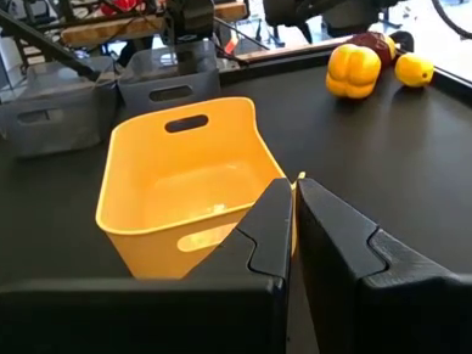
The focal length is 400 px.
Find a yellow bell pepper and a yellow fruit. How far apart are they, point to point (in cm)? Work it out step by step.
Yellow bell pepper: at (355, 62), depth ~ 55.2 cm
Yellow fruit: at (415, 68), depth ~ 57.2 cm
Offset across the image ~ 9.2 cm
Depth offset = 57.2 - 55.2 = 2.0 cm
Distance = sqrt(offset across the image**2 + depth offset**2) = sqrt(9.2**2 + 2.0**2) = 9.4 cm
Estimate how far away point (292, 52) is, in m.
0.78
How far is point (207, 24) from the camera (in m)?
0.68
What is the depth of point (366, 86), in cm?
55.7
